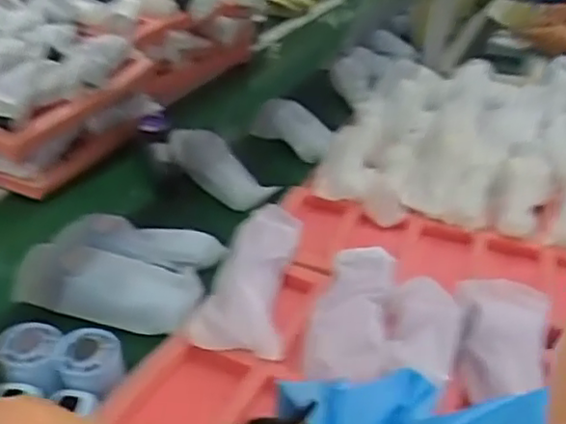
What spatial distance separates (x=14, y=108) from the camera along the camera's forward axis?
841 mm

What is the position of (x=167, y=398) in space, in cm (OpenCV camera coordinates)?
(-10.3, 16.6, 58.3)

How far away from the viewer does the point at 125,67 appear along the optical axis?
1.057m

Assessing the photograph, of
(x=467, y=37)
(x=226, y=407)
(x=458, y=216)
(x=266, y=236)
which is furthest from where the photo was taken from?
(x=467, y=37)

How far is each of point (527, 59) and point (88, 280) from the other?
117.2cm

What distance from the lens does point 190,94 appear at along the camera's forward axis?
1.349m

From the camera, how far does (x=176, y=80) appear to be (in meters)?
1.310

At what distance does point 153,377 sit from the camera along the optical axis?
0.594m

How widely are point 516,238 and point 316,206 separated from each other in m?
0.253

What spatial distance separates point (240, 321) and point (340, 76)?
0.711 meters

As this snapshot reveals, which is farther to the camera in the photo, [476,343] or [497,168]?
[497,168]

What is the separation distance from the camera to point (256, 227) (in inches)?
27.75

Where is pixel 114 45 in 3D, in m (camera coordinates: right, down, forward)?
(-0.270, -0.267, 1.050)

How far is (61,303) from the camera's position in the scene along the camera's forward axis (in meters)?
0.688

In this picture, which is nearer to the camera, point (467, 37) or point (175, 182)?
point (175, 182)

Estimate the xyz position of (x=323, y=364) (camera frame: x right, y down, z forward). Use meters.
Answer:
(0.036, 0.135, 0.584)

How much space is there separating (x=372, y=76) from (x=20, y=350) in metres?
0.871

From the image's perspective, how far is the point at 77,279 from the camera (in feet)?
2.221

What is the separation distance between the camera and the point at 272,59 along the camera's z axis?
1.541 m

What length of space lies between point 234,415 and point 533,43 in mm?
1028

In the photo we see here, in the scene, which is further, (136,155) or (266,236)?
(136,155)

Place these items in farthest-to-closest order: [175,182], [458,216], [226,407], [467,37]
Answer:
[467,37] > [175,182] > [458,216] > [226,407]

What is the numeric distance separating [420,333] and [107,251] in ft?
1.130
